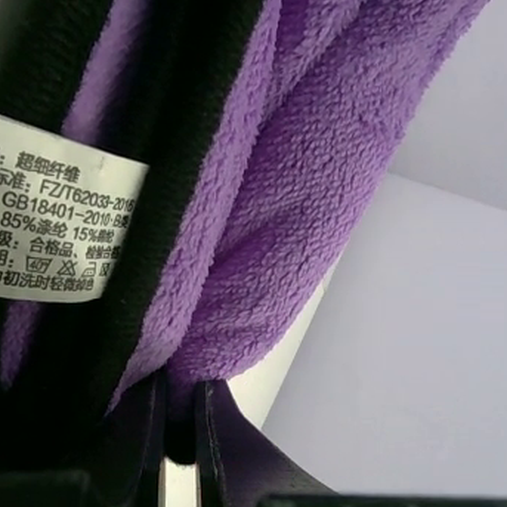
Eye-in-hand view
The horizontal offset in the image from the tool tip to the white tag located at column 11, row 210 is 0.7 in left.
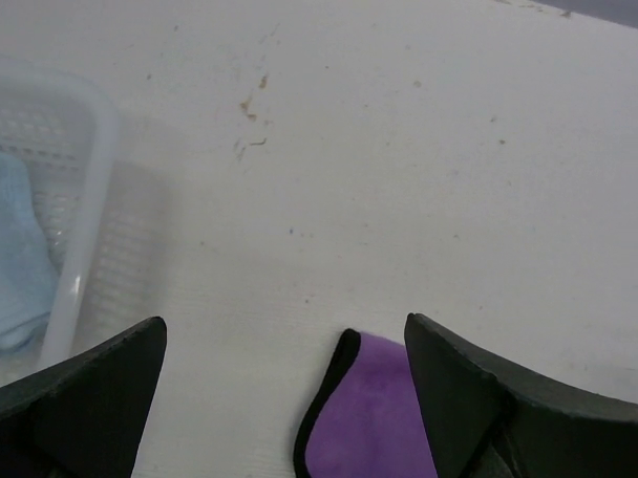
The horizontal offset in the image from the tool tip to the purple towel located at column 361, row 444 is 2.0 in right.
